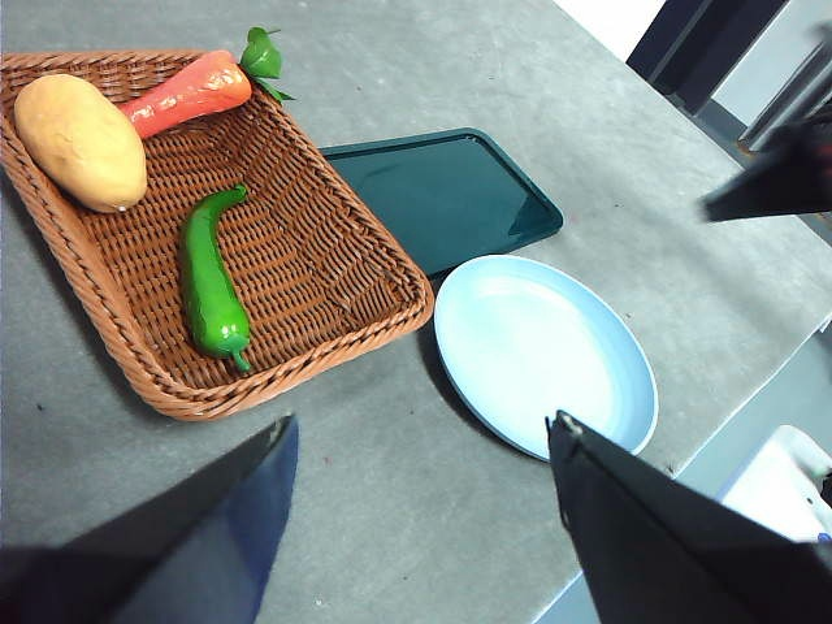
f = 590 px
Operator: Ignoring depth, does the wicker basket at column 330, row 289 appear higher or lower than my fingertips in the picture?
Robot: Higher
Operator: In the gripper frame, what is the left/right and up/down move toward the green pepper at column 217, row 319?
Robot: Left 0.121 m, then down 0.052 m
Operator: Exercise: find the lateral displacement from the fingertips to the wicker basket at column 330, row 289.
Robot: Left 0.069 m
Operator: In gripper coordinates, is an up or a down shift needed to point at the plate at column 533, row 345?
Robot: Down
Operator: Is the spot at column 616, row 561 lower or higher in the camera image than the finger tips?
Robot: Lower
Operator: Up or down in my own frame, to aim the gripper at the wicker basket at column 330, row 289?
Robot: Down
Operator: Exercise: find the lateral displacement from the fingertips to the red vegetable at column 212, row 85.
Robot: Left 0.155 m
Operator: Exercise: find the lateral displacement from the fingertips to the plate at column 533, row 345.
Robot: Right 0.091 m
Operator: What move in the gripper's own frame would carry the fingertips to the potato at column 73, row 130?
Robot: Left 0.208 m, then up 0.050 m, then forward 0.251 m
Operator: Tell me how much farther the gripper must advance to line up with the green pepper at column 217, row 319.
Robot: 0.207 m
